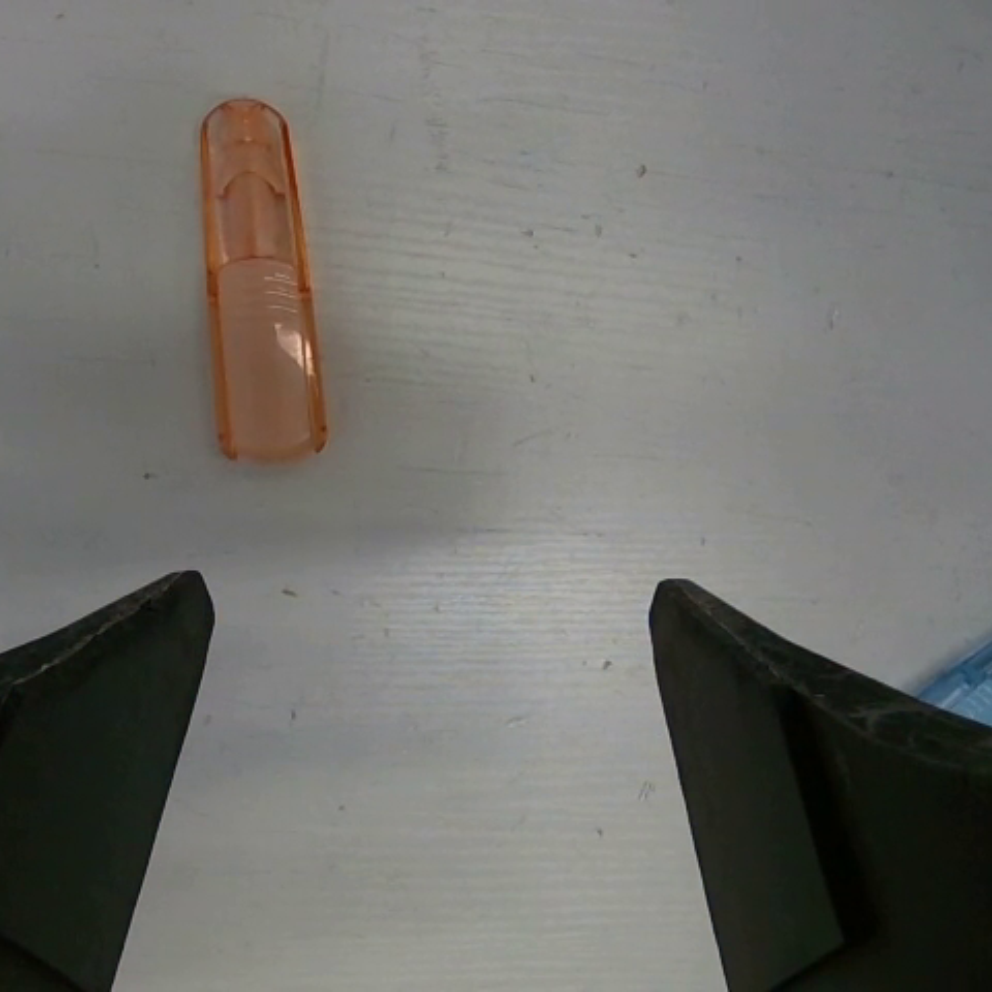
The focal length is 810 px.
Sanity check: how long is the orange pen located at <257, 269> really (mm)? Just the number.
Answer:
85
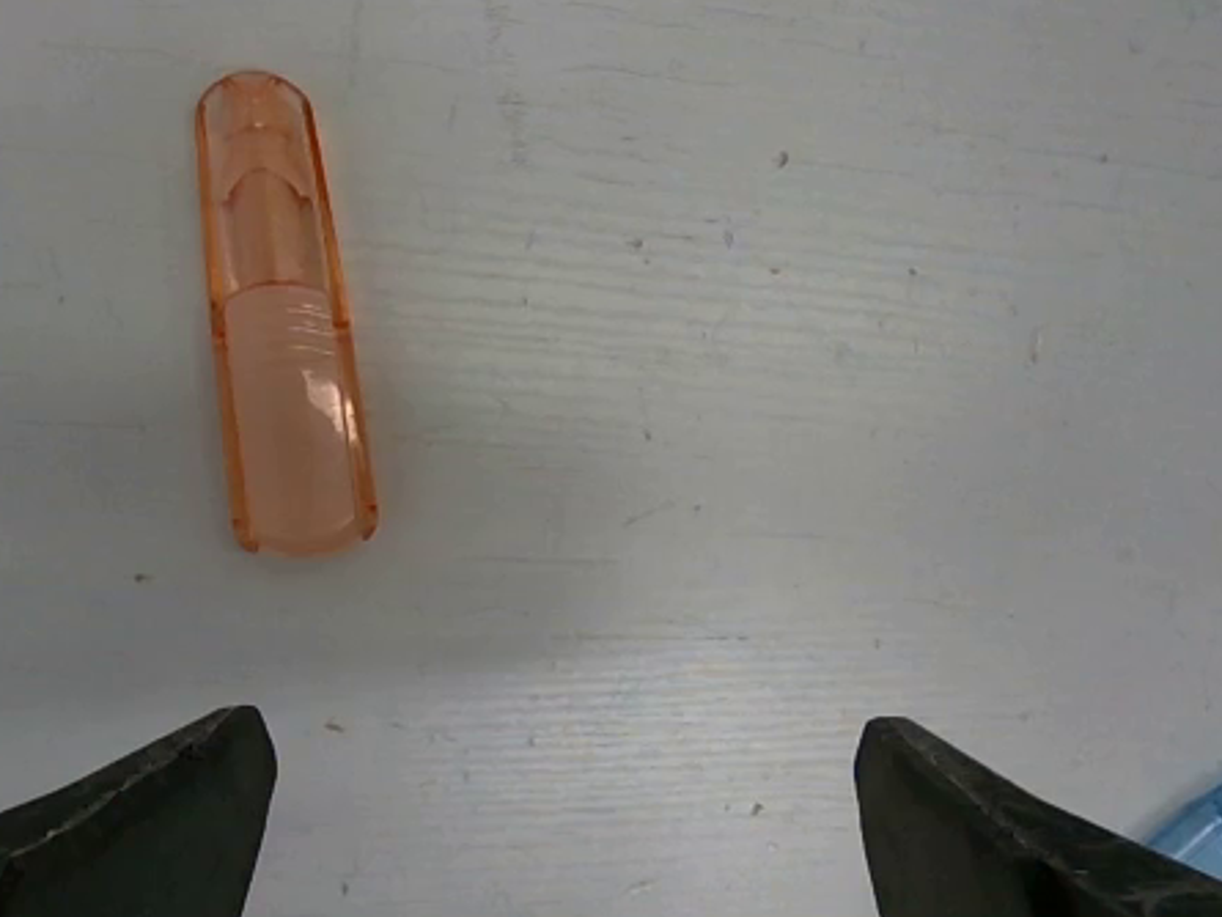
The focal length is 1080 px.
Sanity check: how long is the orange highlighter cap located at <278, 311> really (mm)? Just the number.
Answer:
85
